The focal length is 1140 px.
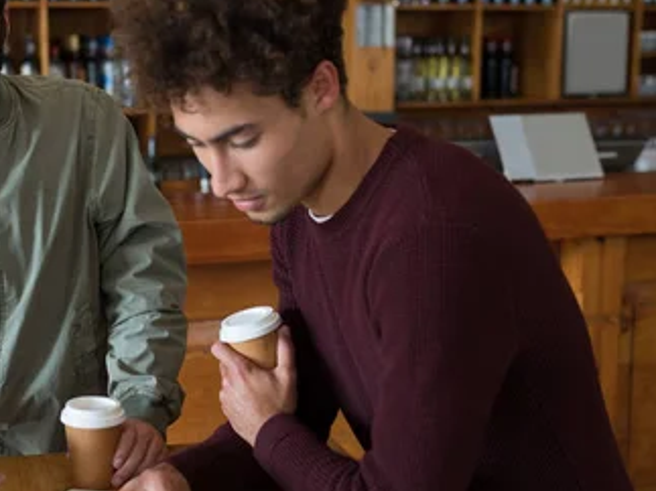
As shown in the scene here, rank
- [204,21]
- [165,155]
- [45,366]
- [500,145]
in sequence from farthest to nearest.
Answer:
1. [165,155]
2. [500,145]
3. [45,366]
4. [204,21]

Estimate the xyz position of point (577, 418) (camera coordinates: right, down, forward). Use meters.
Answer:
(0.27, 0.19, 1.25)

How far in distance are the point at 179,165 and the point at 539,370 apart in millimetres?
4438

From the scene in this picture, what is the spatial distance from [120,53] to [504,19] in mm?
5464

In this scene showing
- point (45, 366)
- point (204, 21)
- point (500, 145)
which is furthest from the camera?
point (500, 145)

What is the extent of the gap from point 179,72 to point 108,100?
2.68ft

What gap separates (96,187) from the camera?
180 cm

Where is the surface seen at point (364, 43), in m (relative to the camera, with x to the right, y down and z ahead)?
(0.18, -0.98, 5.51)

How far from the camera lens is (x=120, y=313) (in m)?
1.82

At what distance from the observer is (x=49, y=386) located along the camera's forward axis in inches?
68.9

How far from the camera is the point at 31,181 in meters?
1.72

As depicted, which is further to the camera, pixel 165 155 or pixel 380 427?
pixel 165 155

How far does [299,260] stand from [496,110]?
5.00 metres

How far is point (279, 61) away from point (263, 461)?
0.45 metres

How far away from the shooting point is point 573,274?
2888 millimetres

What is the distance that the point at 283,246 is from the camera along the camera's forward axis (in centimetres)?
140

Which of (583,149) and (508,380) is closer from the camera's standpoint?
(508,380)

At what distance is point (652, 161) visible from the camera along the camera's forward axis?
192 inches

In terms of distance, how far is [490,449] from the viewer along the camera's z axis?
1244mm

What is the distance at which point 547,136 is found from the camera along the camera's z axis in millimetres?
3232

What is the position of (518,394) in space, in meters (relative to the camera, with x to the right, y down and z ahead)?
(0.20, 0.16, 1.21)

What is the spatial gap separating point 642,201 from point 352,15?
293cm

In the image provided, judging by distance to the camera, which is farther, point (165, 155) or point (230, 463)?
point (165, 155)
